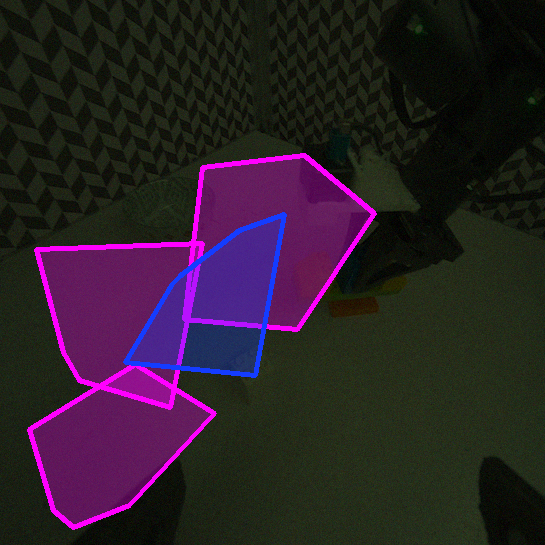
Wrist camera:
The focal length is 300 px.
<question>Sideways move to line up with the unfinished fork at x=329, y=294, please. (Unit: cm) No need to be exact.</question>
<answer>2cm to the right</answer>
